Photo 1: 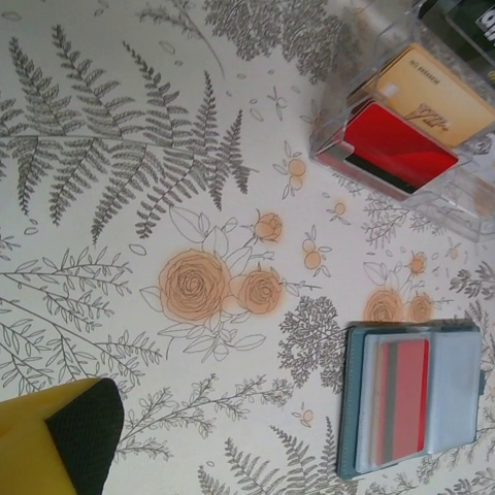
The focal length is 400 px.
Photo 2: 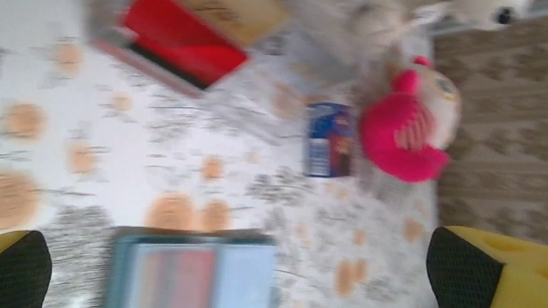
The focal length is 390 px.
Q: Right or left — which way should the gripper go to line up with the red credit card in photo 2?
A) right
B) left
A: B
